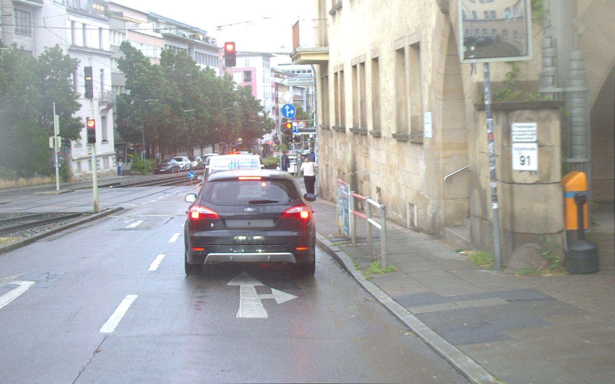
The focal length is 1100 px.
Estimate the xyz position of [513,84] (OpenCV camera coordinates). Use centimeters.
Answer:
(297, -147, 1560)

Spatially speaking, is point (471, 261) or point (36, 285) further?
point (471, 261)

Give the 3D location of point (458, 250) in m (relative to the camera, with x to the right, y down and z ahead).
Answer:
(2.43, 0.99, 17.41)

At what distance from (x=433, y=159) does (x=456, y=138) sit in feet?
4.03

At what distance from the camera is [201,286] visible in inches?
561

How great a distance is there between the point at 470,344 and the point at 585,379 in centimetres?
183

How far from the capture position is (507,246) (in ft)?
46.5

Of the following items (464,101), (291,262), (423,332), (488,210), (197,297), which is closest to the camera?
(423,332)

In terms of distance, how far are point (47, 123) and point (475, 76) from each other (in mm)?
65065

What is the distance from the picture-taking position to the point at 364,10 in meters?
30.1

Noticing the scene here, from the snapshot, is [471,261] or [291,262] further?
[471,261]

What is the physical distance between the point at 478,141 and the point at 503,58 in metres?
5.35

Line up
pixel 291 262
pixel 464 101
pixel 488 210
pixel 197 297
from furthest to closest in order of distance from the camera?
pixel 464 101 → pixel 488 210 → pixel 291 262 → pixel 197 297

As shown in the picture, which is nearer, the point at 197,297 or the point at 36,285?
the point at 197,297

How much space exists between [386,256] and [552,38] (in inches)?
164

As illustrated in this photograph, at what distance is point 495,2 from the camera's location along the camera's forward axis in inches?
542

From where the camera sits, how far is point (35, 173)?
7867cm

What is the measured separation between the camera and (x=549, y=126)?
44.6ft

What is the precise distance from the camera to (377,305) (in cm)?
1274

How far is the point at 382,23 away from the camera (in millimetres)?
26300

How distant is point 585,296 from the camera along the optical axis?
12.0m

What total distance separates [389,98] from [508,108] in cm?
1254

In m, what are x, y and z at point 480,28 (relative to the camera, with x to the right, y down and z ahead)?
(2.17, -1.97, 13.64)
